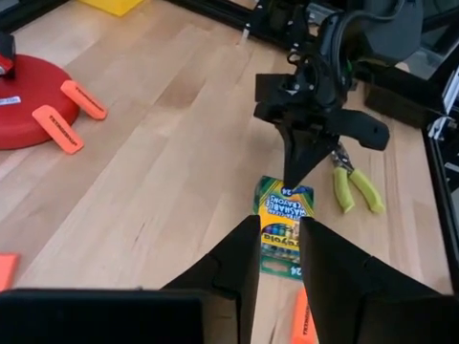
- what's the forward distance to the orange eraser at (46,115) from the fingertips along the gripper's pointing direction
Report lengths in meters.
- About 0.250 m, forward only.
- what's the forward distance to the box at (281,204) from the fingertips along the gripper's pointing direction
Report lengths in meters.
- About 0.247 m, forward only.
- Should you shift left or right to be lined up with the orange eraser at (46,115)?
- Going by the photo, left.
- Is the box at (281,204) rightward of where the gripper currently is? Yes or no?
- Yes
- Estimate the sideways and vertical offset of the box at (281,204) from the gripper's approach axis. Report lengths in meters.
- Move the gripper 0.028 m right and 0.106 m down.
